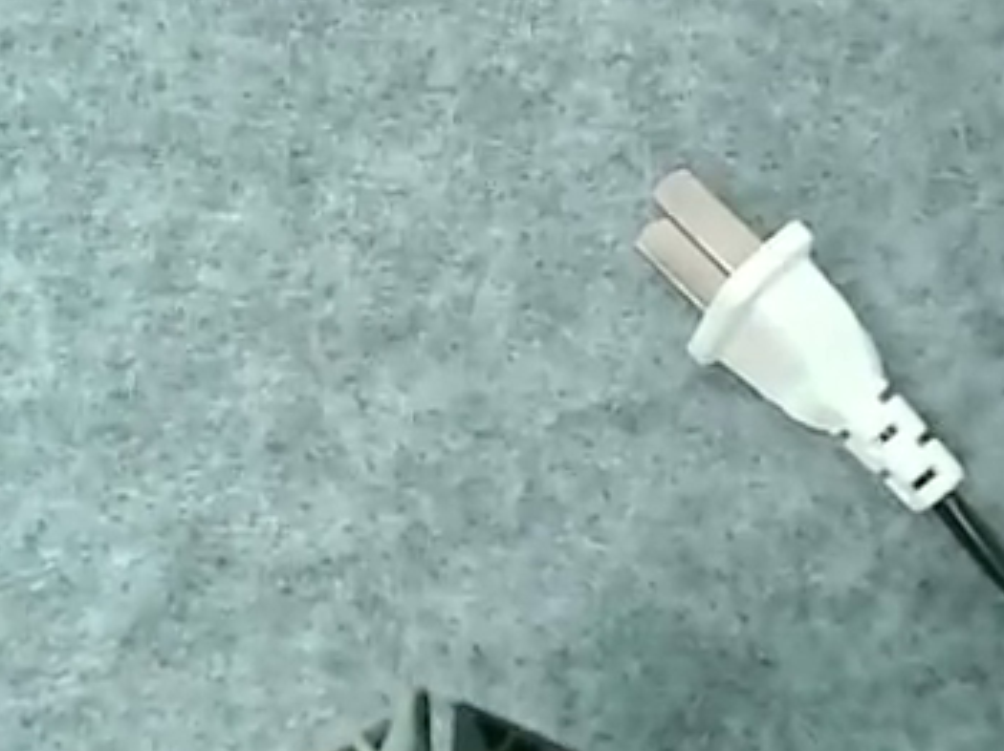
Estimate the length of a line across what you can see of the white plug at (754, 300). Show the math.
Physical size ≈ 4.0 cm
Edges: (674, 176), (858, 460)
Apparent size = sqrt((858 - 674)^2 + (460 - 176)^2) = 338 px
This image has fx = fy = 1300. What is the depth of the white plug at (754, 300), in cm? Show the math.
Depth = focal length * physical size / apparent size = 1300 * 4.0 / 338 = 15.4 cm
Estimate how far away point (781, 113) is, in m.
0.174
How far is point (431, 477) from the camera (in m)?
0.165
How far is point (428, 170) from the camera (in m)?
0.176
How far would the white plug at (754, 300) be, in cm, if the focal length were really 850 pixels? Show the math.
Depth = focal length * physical size / apparent size = 850 * 4.0 / 338 = 10.1 cm
